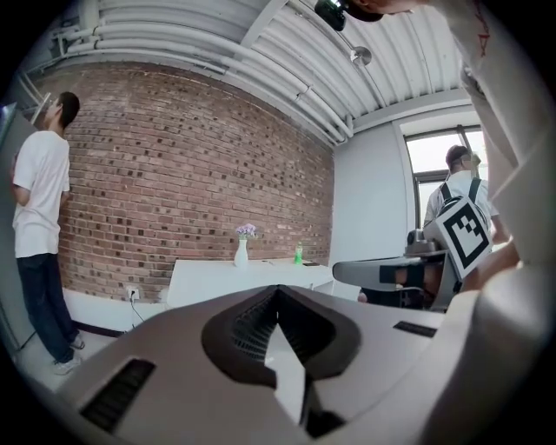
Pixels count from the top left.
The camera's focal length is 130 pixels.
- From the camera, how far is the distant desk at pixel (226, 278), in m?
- approximately 0.671m
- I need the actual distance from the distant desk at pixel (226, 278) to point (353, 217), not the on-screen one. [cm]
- approximately 175.0cm
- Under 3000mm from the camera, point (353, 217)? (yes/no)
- yes
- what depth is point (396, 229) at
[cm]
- approximately 123.4cm
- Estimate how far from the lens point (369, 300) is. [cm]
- approximately 12.8cm
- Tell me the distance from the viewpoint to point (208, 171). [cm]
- approximately 95.1cm
